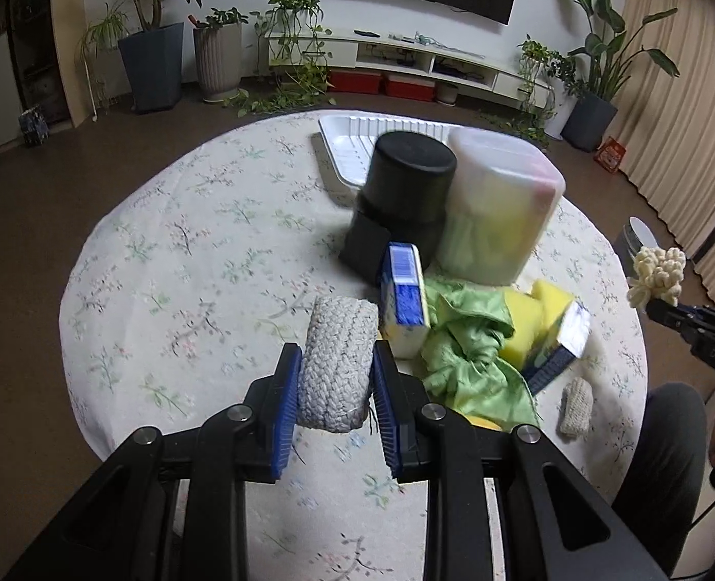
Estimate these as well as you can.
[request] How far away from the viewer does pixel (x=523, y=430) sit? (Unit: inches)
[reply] Around 3 inches.
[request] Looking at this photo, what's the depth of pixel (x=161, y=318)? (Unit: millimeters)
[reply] Roughly 225 millimeters.
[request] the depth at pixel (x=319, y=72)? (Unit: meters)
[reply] The camera is 1.43 meters from pixel (x=319, y=72).
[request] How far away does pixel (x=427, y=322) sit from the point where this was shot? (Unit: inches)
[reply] It's about 8 inches away.
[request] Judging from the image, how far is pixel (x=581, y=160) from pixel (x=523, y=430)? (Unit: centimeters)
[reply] My estimate is 271 centimeters.
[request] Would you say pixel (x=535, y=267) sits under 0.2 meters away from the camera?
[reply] No
